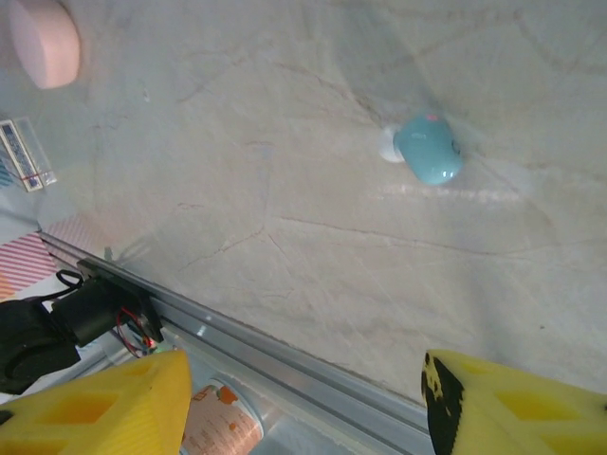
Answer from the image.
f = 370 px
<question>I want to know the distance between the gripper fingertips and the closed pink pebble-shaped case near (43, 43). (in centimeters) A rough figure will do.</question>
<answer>25 centimeters</answer>
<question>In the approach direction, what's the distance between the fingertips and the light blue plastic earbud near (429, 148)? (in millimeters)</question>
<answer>38 millimeters</answer>
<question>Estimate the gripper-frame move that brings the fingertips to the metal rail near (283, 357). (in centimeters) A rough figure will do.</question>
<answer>left by 1 centimeter; down by 12 centimeters; forward by 12 centimeters</answer>
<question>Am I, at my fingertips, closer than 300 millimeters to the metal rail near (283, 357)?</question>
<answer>yes</answer>
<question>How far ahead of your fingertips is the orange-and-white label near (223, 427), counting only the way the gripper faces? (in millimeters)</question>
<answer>137 millimeters</answer>
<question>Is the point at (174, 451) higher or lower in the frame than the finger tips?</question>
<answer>lower</answer>
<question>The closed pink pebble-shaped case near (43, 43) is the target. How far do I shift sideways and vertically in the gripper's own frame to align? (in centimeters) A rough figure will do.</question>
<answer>left by 16 centimeters; up by 7 centimeters</answer>
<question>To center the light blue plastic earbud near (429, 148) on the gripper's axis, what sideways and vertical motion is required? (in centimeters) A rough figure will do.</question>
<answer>right by 4 centimeters; up by 5 centimeters</answer>
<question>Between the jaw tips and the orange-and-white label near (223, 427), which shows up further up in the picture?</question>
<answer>the jaw tips</answer>
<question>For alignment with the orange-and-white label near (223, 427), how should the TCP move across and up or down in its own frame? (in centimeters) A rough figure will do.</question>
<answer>left by 7 centimeters; down by 22 centimeters</answer>
